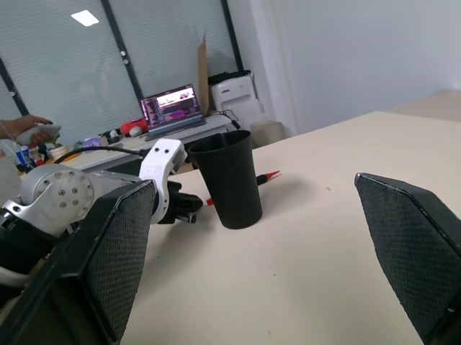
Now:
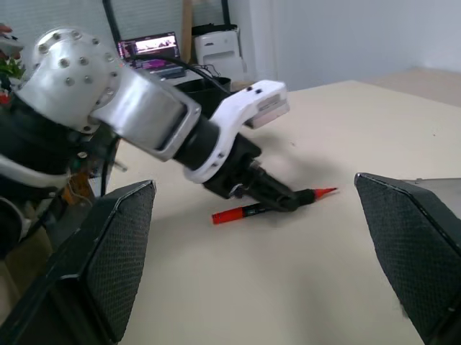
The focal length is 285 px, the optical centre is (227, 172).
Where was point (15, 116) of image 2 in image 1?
moved
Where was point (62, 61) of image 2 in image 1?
moved
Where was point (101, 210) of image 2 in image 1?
on the gripper
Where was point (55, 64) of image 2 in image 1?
moved
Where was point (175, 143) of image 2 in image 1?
moved
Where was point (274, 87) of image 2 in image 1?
moved
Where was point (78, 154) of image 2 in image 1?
hidden
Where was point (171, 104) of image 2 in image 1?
moved
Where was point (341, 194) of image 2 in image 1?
hidden
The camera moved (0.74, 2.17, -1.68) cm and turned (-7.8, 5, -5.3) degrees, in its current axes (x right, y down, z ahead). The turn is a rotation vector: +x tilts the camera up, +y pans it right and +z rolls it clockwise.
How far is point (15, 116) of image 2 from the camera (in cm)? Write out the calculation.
Same point in image 1: it moved, so can't triangulate
Estimated depth ≈ 20.1 cm
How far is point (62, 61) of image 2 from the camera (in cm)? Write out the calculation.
Same point in image 1: it moved, so can't triangulate
Estimated depth ≈ 19.0 cm
